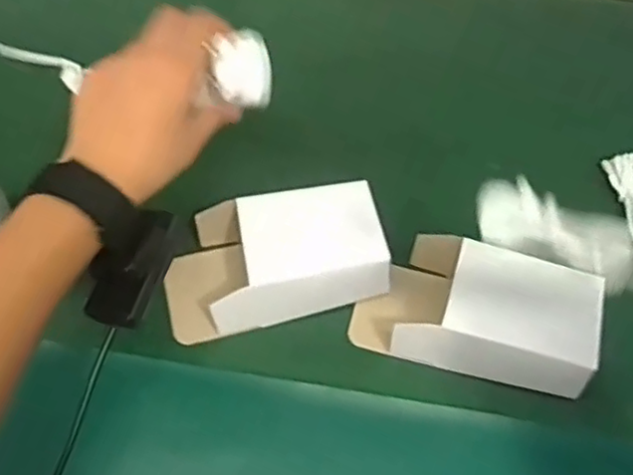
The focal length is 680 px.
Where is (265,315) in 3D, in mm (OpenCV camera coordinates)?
(-32, 49, 426)

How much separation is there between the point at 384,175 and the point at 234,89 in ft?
1.479

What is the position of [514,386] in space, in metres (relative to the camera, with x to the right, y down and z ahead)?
(0.122, 0.092, 0.423)

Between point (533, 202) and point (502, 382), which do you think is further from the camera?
point (502, 382)

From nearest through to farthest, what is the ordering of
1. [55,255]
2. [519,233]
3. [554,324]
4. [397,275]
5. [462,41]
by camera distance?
1. [519,233]
2. [55,255]
3. [554,324]
4. [397,275]
5. [462,41]

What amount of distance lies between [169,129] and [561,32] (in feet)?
1.712

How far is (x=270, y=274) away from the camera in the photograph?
41.4cm

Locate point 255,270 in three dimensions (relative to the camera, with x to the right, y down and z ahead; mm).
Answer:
(-38, 20, 417)

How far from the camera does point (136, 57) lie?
0.378 meters

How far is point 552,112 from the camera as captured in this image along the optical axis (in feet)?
2.489

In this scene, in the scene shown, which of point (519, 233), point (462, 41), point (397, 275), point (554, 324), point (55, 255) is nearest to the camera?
point (519, 233)

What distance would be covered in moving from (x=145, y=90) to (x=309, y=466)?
266 mm

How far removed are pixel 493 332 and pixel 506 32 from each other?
46.3 centimetres

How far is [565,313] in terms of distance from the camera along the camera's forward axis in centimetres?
40.9

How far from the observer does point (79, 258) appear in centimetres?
34.1

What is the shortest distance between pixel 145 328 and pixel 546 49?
1.767 feet

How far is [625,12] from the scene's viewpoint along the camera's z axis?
69.7cm

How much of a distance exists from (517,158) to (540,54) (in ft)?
0.388

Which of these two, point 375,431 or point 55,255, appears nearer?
point 55,255

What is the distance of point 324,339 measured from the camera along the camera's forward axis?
0.465 m

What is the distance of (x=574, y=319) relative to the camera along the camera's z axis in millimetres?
407

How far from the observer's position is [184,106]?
0.385 meters
